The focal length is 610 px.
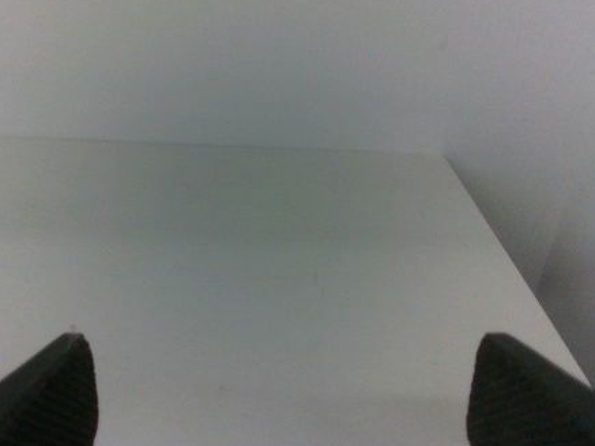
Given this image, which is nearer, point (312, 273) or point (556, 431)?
point (556, 431)

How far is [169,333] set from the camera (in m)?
0.374

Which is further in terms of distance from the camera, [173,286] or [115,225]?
[115,225]

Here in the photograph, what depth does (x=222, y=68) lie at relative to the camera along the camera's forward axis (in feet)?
1.974

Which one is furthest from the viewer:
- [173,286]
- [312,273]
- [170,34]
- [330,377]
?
[170,34]

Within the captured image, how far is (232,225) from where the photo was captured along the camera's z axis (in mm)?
500

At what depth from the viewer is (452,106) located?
2.119 feet

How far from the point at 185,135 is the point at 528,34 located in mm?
348

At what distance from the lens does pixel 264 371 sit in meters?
0.353

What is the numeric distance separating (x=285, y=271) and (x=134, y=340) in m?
0.127

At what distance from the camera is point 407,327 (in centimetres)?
40.5

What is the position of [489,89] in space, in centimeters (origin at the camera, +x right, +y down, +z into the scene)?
(19.1, -13.4, 63.8)

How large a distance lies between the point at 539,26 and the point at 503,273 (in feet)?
0.896

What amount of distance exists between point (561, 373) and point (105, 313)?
0.328 m

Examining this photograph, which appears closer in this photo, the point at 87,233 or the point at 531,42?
the point at 87,233

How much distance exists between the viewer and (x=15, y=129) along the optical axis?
0.614 metres

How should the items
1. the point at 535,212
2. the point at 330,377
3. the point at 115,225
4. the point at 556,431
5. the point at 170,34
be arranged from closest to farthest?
the point at 556,431 → the point at 330,377 → the point at 115,225 → the point at 170,34 → the point at 535,212

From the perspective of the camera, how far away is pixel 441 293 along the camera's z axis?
443mm

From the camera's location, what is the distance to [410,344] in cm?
38.9

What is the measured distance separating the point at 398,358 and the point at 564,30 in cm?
40.3

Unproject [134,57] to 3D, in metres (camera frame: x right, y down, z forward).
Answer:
(-0.159, -0.161, 0.588)

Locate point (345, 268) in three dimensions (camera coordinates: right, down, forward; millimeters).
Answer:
(35, 34, 457)

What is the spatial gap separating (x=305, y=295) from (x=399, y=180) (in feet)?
0.752
